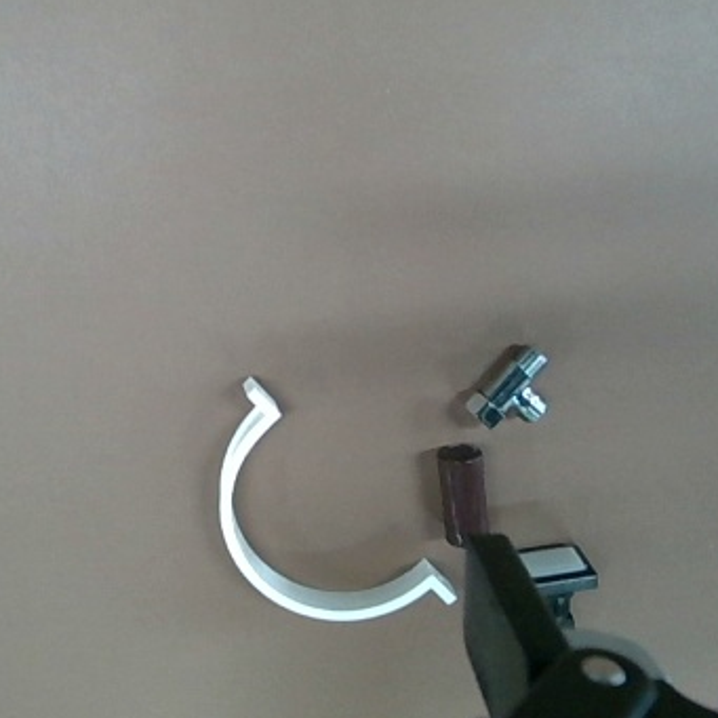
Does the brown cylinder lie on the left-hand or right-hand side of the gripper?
right
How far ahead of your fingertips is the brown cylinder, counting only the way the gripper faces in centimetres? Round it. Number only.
35
